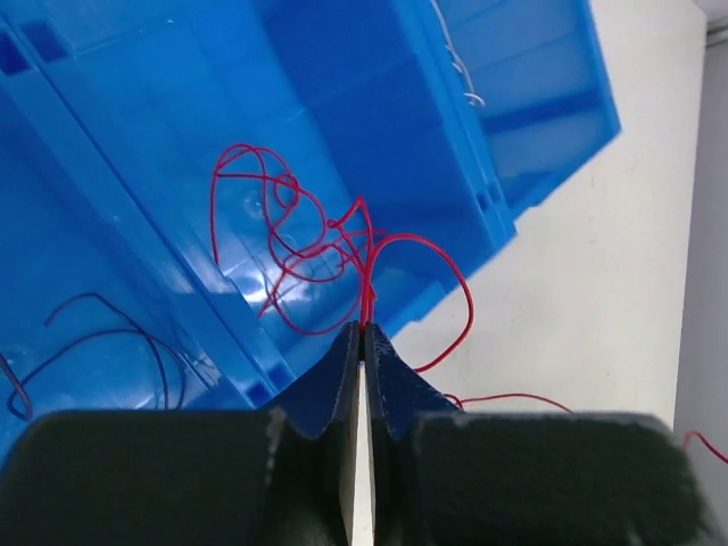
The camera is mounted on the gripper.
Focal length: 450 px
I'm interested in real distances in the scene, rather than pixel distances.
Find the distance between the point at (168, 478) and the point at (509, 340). 0.440 m.
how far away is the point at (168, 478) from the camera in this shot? 0.030 m.
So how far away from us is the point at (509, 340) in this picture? 0.440 m.
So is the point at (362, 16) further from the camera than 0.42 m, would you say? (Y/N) N.
